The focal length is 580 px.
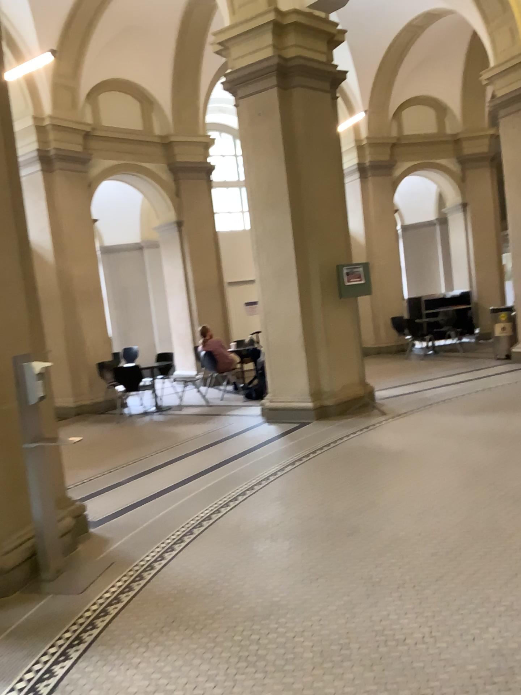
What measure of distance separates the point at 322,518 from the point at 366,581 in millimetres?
903

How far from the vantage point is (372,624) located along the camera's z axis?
2582 millimetres

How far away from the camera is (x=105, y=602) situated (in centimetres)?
307

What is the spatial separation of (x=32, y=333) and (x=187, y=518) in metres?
1.67

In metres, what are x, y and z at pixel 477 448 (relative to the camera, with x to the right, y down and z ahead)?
(1.86, 0.88, 4.99)

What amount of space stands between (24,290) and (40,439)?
984mm

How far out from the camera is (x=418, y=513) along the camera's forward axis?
12.4 ft

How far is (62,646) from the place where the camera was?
2699 millimetres

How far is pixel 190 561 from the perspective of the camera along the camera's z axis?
11.3 ft

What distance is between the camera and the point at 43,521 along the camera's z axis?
3434mm

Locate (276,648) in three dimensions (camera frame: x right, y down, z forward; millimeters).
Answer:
(65, 1297, 2484)

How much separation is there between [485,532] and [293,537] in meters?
1.14

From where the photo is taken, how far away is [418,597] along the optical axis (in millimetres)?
2762

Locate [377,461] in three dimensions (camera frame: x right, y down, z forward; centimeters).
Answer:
(99, 99, 495)

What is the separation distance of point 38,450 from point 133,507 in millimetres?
1275

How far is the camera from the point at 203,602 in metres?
2.95

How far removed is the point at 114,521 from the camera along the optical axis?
425 centimetres
